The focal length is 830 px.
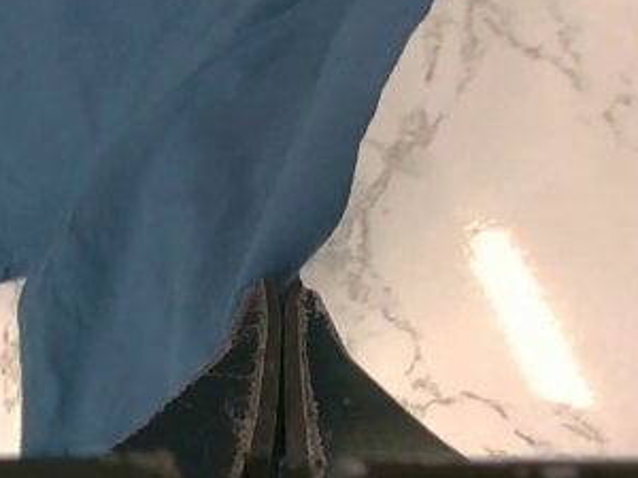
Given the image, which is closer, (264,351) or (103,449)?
(264,351)

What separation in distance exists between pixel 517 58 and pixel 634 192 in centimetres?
6.2

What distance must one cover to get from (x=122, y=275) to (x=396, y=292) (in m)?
0.098

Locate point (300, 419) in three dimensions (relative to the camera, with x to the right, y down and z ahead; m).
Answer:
(-0.002, 0.020, 0.092)

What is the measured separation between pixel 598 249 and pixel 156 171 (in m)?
0.158

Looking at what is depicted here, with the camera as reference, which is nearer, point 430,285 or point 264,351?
point 264,351

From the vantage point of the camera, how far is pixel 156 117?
297mm

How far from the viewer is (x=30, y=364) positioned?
304 millimetres

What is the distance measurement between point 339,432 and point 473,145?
8.79 inches

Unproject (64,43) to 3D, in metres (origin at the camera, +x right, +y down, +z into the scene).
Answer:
(-0.096, -0.074, 0.306)

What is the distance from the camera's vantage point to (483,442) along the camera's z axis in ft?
0.968

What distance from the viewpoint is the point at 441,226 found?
0.974 ft

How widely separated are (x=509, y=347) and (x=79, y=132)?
0.570 feet

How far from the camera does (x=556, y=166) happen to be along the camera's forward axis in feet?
0.962

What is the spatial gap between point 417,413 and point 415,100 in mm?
111

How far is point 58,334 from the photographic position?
301 mm

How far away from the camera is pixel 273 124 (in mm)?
294

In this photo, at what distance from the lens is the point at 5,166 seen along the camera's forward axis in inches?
12.07

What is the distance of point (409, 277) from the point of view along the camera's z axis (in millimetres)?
298

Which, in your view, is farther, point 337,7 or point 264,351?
point 337,7

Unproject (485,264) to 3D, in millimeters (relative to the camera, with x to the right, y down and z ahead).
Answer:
(59, 9, 295)
